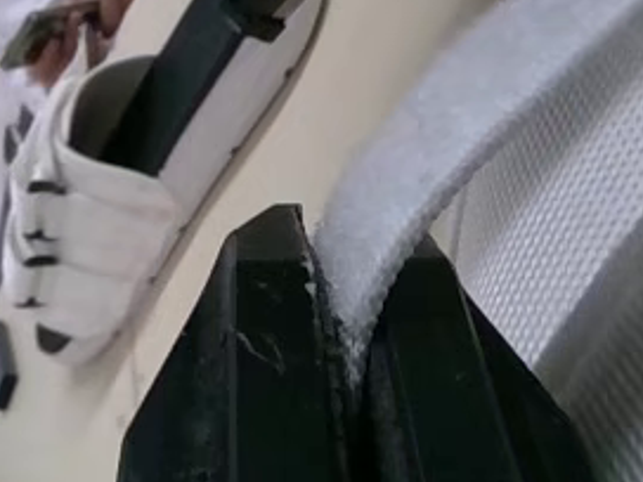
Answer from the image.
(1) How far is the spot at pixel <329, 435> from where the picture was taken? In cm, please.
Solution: Approximately 6.3 centimeters
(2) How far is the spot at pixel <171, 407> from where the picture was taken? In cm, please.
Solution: Approximately 6.7 centimeters
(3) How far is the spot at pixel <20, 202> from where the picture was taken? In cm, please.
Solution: Approximately 38.4 centimeters
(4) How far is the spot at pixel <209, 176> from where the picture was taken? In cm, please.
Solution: Approximately 37.5 centimeters
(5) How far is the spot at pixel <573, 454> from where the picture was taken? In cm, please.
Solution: Approximately 6.5 centimeters
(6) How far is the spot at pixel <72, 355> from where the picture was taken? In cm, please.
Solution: Approximately 44.0 centimeters
